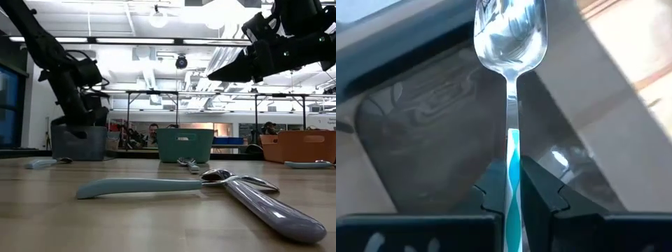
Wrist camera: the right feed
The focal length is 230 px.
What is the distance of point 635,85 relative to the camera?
0.17 m

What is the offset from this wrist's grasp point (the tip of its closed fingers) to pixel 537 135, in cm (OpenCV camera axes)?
(1.7, -1.4, 3.8)

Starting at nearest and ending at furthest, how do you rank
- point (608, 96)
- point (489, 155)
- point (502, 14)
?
point (502, 14)
point (489, 155)
point (608, 96)

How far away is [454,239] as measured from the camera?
0.04 metres

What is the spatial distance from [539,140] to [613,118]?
0.06 meters

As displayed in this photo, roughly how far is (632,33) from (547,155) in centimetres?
11.5

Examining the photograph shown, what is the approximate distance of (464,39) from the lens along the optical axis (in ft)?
0.50

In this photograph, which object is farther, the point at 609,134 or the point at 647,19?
the point at 647,19

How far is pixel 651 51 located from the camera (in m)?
0.17

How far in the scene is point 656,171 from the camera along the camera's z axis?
0.15m

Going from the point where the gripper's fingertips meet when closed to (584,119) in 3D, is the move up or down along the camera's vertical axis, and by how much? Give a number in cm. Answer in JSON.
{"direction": "up", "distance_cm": 2.5}

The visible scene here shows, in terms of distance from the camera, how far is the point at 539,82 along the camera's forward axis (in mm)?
155

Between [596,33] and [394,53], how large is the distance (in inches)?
5.62

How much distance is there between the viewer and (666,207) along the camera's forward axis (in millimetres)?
150

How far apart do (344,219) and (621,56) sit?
0.19 meters

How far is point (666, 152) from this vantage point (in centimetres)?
15.8

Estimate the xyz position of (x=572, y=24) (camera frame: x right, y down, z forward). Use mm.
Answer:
(49, -74, 168)

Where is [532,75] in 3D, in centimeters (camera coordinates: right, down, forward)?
(1.9, -3.4, 15.6)

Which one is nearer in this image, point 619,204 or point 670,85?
point 619,204

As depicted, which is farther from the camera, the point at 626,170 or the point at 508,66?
the point at 626,170

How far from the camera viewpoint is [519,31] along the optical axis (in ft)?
0.37

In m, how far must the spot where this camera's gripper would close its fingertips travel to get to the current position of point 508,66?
0.05

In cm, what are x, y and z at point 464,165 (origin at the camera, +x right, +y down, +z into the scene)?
(-2.4, 2.4, 13.7)

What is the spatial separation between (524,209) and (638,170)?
0.11m

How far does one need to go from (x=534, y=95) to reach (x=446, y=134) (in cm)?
6.3

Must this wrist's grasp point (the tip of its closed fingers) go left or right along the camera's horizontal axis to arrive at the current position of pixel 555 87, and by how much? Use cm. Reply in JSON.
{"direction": "right", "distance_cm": 3.0}

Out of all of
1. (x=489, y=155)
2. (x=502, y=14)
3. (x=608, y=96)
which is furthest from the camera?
(x=608, y=96)
